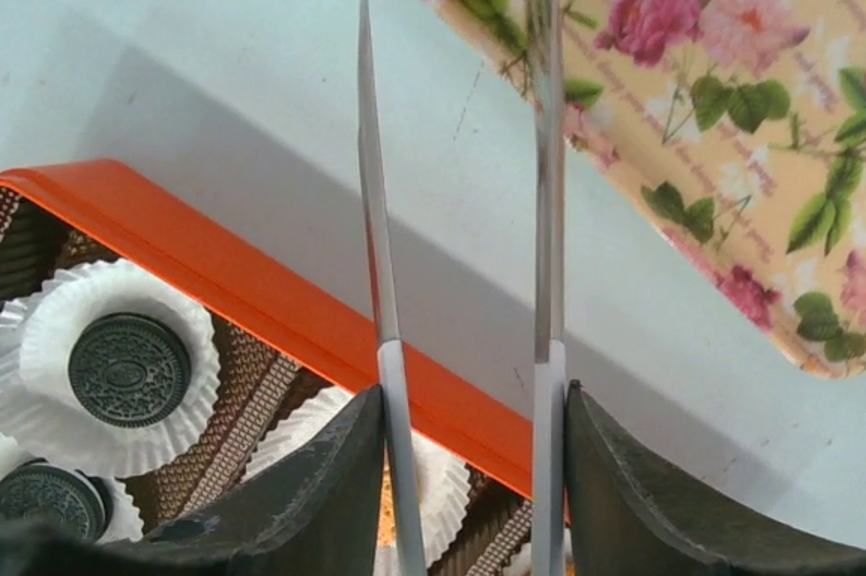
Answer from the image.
1. In this photo, which way must the white paper liner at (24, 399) travel vertically to reach the tray at (806, 111): up or down?
(A) down (B) up
B
2. Which way across the photo must the white paper liner be dragged so that it reaches the tray at (806, 111)? Select right or left.
(A) right (B) left
A
3. Would moving the gripper ahead by 8 centimetres carry its fingertips past the tray at (806, 111)?
(A) No (B) Yes
A
